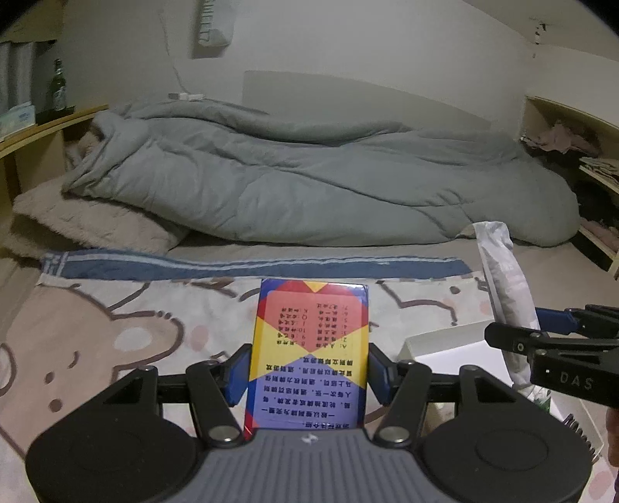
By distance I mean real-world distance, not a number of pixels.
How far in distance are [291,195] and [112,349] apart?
503 millimetres

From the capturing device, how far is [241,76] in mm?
873

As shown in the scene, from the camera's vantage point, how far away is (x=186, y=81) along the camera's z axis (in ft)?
2.753

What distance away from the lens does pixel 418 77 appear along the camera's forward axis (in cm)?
94.8

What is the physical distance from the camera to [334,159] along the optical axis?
74.4 centimetres

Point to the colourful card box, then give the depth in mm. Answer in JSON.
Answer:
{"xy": [308, 348], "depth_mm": 135}

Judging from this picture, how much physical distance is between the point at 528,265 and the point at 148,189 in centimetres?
106.7

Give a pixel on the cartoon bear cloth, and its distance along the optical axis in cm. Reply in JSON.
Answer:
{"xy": [116, 329], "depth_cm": 39.3}

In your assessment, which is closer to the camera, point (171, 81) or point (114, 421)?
point (114, 421)

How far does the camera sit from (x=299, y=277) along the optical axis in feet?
1.708

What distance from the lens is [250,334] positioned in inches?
16.98

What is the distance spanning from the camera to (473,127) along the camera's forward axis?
109.5cm

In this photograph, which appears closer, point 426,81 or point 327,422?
point 327,422

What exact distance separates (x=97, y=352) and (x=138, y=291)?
14.2 centimetres

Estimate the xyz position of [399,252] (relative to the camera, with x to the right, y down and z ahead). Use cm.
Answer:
(22.9, -7.2, 70.2)

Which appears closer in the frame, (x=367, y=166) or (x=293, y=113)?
(x=367, y=166)

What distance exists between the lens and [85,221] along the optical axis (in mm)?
452

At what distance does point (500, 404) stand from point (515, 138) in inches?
68.96

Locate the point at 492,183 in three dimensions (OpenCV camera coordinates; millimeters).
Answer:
(641, -342, 817)
